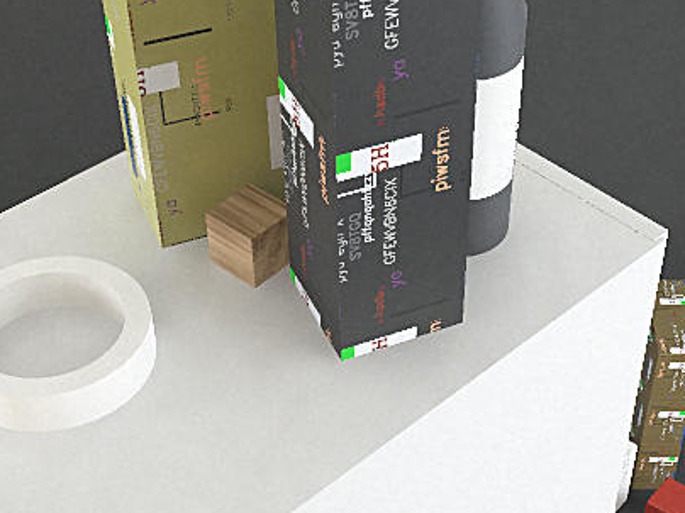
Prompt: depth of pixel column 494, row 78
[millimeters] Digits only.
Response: 672

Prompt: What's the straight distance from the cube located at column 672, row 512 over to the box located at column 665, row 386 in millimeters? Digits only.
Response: 119

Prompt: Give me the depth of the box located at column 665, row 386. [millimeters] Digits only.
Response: 1171

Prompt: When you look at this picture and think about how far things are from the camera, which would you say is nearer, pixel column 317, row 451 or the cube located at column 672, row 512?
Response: pixel column 317, row 451

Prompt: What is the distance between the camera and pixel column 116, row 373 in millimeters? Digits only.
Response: 652

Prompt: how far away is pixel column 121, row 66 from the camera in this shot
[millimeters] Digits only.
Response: 717

